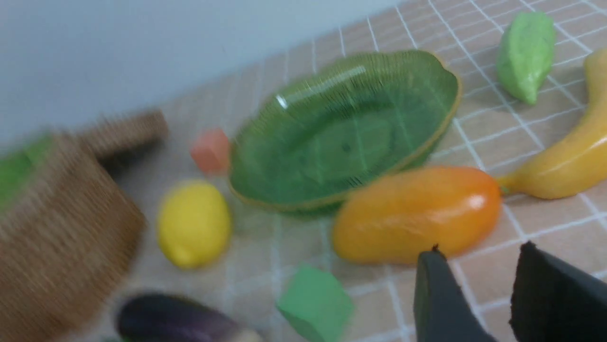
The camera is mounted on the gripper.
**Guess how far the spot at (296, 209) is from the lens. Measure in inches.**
About 15.1 in.

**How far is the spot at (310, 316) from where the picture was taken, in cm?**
About 28.7 cm.

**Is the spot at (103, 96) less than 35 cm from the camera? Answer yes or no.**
No.

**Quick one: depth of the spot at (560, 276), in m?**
About 0.093 m.

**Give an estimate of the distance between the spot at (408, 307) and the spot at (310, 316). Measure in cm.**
About 6.9 cm.

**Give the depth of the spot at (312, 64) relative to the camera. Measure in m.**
About 0.704 m.

